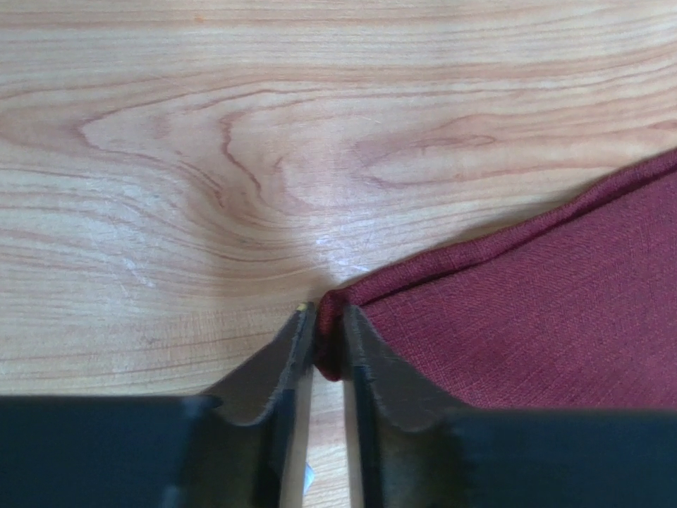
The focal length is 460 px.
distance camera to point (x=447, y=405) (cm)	7.7
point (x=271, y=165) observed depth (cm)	14.0
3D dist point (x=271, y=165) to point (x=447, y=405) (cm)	9.1
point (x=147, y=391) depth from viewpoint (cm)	14.8
